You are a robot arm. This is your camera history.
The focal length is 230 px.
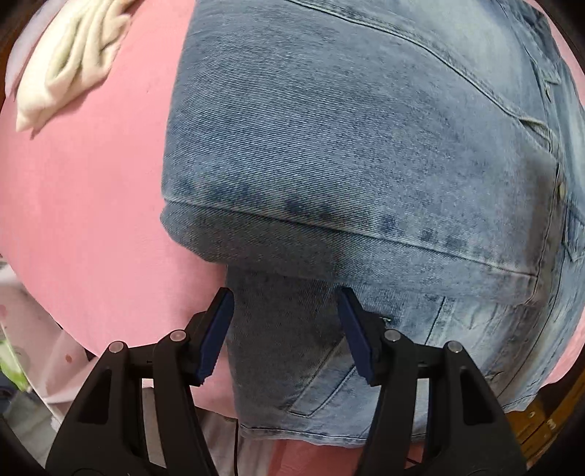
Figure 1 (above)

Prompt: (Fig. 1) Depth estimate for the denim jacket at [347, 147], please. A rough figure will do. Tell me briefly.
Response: Estimated at 10 centimeters.

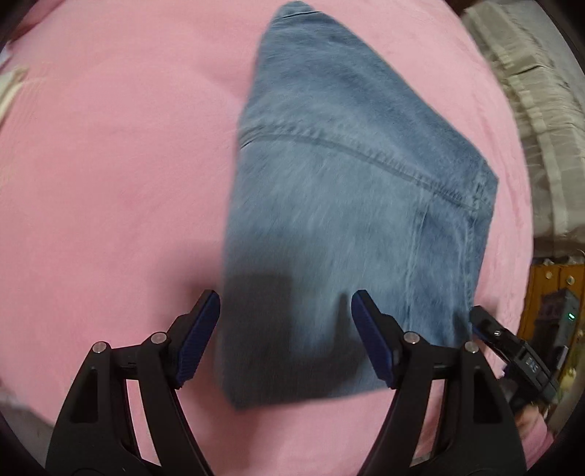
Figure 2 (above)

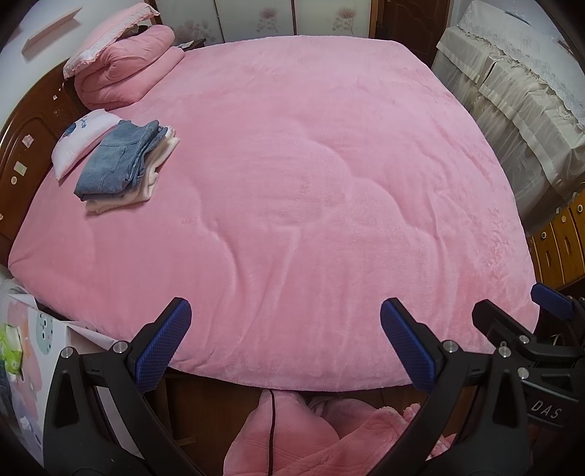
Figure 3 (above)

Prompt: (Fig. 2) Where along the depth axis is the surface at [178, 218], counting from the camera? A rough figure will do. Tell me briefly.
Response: Approximately 15 centimeters.

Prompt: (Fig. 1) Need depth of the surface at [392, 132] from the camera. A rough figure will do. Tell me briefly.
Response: Maybe 9 centimeters.

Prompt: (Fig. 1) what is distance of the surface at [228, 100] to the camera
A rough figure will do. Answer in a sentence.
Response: It's roughly 9 centimeters from the lens.

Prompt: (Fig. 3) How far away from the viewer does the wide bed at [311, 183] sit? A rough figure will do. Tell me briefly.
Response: About 53 centimeters.

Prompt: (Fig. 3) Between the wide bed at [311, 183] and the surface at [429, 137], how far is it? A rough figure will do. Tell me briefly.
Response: ~47 centimeters

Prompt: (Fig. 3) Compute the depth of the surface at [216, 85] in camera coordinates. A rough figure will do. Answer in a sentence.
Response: I'd say 82 centimeters.

